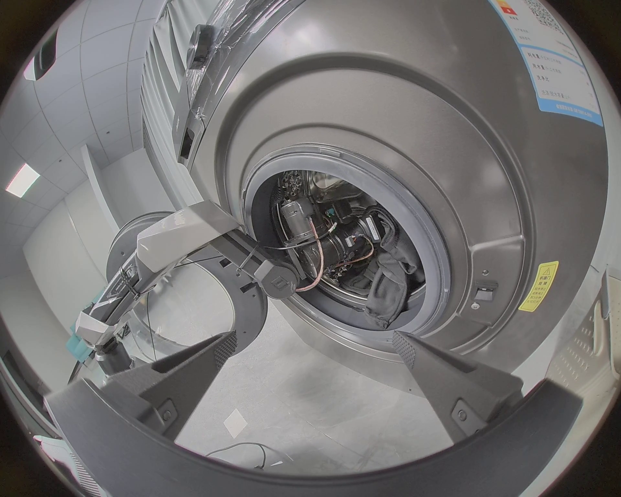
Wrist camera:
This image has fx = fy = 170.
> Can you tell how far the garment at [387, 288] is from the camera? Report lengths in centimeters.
30.6 cm.
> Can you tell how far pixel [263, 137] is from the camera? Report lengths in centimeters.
15.9 cm.
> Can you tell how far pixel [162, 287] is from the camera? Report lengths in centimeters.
31.1 cm.
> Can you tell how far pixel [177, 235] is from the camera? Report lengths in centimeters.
17.4 cm.
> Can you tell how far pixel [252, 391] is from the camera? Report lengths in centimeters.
53.0 cm.
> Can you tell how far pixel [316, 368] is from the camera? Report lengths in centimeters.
54.3 cm.
